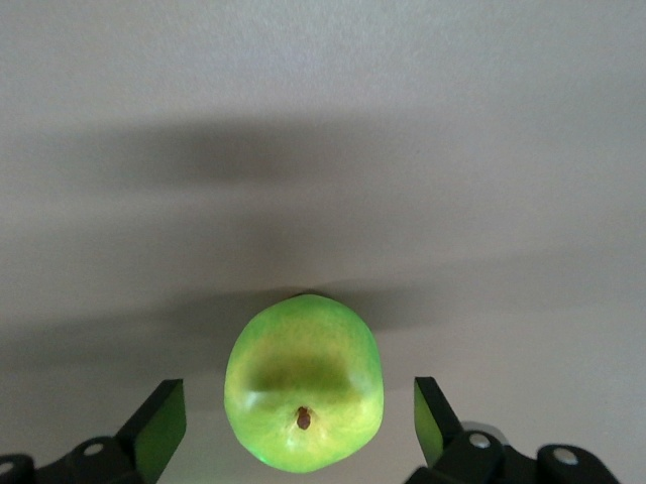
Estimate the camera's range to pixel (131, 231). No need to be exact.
Roughly 0.20 m.
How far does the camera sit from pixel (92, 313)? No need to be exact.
0.22 m.
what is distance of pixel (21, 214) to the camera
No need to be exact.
It's roughly 0.19 m from the lens.
